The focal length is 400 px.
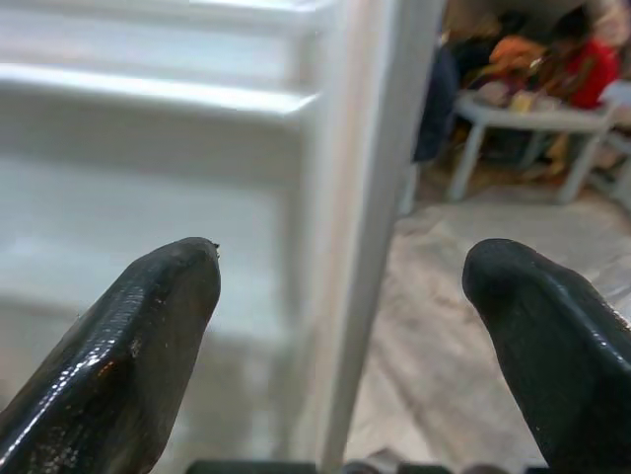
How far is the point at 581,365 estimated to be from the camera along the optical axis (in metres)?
0.064

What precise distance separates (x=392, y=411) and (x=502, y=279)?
39.60 inches

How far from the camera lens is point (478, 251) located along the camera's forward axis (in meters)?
0.099

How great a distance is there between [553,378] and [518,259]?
0.082 feet

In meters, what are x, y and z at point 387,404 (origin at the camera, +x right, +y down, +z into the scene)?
(0.175, 0.418, 1.005)

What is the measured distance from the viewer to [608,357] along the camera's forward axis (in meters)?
0.060

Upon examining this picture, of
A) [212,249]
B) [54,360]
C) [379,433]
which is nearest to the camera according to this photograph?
[54,360]

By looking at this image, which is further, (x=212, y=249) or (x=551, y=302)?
(x=212, y=249)

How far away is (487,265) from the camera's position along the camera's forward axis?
9.3 centimetres

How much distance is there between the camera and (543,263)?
8.0 centimetres

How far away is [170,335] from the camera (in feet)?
0.226

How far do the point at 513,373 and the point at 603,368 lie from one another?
0.080ft

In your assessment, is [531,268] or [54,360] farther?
[531,268]

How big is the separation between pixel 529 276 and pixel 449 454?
100.1 centimetres

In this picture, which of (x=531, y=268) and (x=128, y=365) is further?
(x=531, y=268)

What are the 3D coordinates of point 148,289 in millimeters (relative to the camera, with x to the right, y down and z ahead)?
(-29, 9, 68)

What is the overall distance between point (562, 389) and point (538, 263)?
24 mm

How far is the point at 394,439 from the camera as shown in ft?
3.051

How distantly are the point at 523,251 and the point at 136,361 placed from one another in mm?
78

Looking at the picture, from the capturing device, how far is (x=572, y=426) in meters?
0.066

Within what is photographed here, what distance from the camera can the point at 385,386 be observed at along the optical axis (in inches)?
41.32

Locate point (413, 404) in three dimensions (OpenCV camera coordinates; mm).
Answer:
(241, 422, 1012)

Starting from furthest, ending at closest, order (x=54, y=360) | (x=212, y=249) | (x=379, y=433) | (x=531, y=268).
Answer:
(x=379, y=433)
(x=212, y=249)
(x=531, y=268)
(x=54, y=360)
